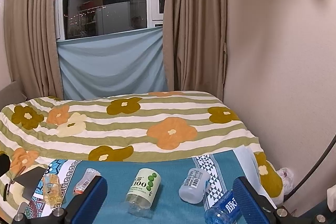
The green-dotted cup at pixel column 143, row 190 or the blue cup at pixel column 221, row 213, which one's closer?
the blue cup
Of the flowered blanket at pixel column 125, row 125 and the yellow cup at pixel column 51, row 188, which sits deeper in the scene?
the flowered blanket
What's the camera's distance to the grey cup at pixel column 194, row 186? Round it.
35 centimetres
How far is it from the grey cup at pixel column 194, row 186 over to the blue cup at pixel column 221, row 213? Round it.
9 centimetres
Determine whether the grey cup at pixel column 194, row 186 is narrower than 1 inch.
nope
